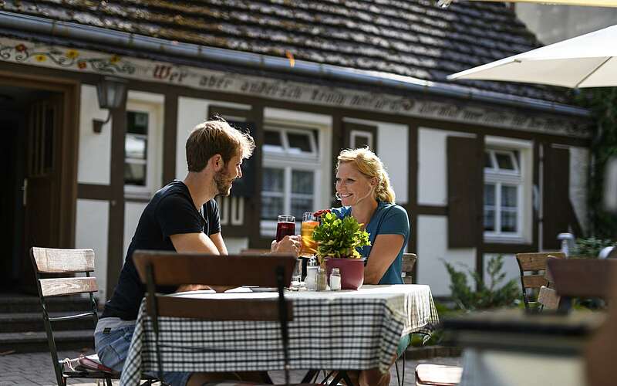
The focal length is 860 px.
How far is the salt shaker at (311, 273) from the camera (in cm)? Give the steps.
Opposite edges: (314, 256), (309, 290)
True span ≈ 15.0 cm
Apparent span = sqrt((314 - 309)^2 + (290 - 256)^2) = 34 px
Distance = focal length * true span / apparent span = 860 * 15.0 / 34 = 379.4 cm
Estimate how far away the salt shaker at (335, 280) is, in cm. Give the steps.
Opposite edges: (335, 268), (335, 290)
True span ≈ 9.7 cm
Apparent span = 290 - 268 = 22 px
Distance = focal length * true span / apparent span = 860 * 9.7 / 22 = 379.2 cm
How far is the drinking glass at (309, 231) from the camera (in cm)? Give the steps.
Opposite edges: (310, 212), (306, 257)
True span ≈ 21.2 cm
Apparent span = sqrt((310 - 306)^2 + (257 - 212)^2) = 45 px
Distance = focal length * true span / apparent span = 860 * 21.2 / 45 = 405.2 cm
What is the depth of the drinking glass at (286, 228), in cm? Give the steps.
Opposite edges: (278, 216), (278, 242)
True span ≈ 12.6 cm
Apparent span = 242 - 216 = 26 px
Distance = focal length * true span / apparent span = 860 * 12.6 / 26 = 416.8 cm
